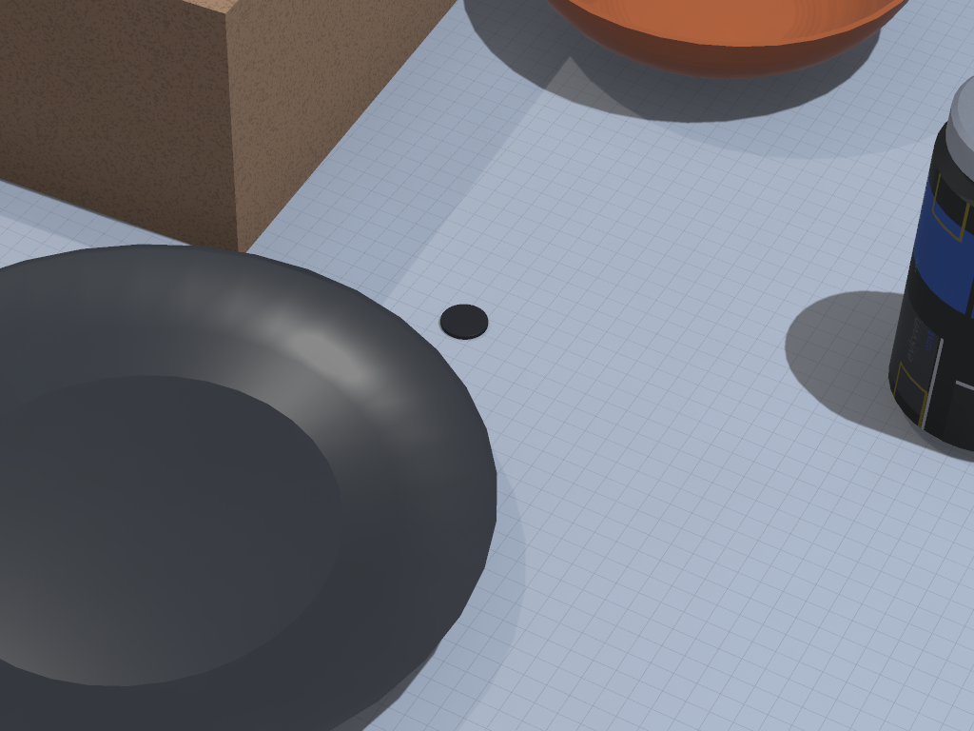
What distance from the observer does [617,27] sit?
39.18 inches

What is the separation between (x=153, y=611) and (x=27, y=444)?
95mm

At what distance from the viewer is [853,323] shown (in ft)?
3.084

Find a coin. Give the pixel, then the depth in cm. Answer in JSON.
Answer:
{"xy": [464, 322], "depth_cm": 93.0}

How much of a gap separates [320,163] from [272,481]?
186 millimetres

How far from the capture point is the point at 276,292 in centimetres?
91.5

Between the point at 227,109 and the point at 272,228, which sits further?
the point at 272,228

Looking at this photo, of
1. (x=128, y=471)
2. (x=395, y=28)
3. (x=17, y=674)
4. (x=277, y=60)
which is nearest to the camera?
(x=17, y=674)

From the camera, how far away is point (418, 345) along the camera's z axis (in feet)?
2.926

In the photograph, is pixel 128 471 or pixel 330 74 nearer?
pixel 128 471

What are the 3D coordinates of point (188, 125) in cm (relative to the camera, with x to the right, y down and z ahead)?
(-11.4, -9.2, 91.8)

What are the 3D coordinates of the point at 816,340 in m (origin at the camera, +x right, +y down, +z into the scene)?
(0.128, -0.010, 0.932)

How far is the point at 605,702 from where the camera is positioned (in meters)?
0.801

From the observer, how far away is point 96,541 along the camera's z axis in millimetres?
841

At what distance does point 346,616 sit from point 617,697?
0.314 feet

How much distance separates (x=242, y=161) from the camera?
927 mm

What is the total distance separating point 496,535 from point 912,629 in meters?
0.149

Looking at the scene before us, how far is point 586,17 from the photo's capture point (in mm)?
1004
